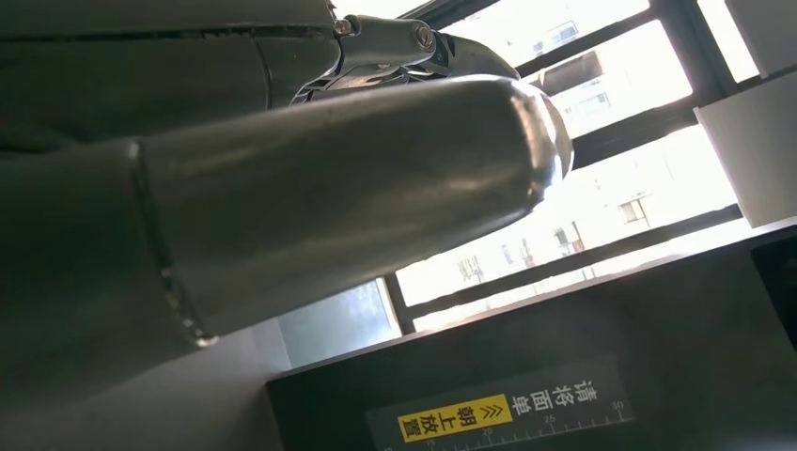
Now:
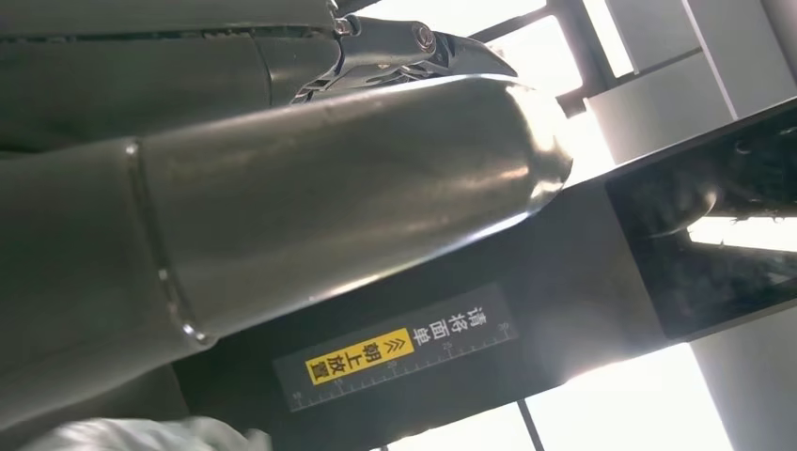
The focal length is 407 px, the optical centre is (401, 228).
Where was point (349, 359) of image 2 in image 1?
[442, 420]
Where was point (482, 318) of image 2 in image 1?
[592, 393]
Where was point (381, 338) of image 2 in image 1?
[476, 402]
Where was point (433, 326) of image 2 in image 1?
[535, 396]
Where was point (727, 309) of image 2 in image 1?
out of view
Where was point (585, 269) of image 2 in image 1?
[721, 348]
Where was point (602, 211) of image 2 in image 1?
[746, 283]
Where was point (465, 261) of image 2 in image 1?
[573, 328]
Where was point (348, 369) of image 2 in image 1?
[441, 431]
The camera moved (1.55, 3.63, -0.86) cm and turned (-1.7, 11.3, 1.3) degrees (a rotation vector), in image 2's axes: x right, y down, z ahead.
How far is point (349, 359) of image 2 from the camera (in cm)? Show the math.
In image 1: (442, 420)
Lens distortion: small
Corrected for the turn = (442, 420) rotated by (1.7, -11.3, -1.3) degrees = (366, 405)
Disparity in y = 405 - 359 = 46 px
Pixels from centre = 405 - 228 = 177 px
Depth = (focal length × move down - pixels from centre × move ahead) / disparity = (407 × 3.63 - 177 × (-0.86)) / 46 = (1477.41 - (-152.22)) / 46 = 1629.63 / 46 = 35.4 cm
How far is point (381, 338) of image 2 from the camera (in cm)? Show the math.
In image 1: (476, 402)
Lens distortion: small
Corrected for the turn = (476, 402) rotated by (1.7, -11.3, -1.3) degrees = (398, 384)
Disparity in y = 384 - 338 = 46 px
Pixels from centre = 384 - 228 = 156 px
Depth = (focal length × move down - pixels from centre × move ahead) / disparity = (407 × 3.63 - 156 × (-0.86)) / 46 = (1477.41 - (-134.16)) / 46 = 1611.57 / 46 = 35.0 cm
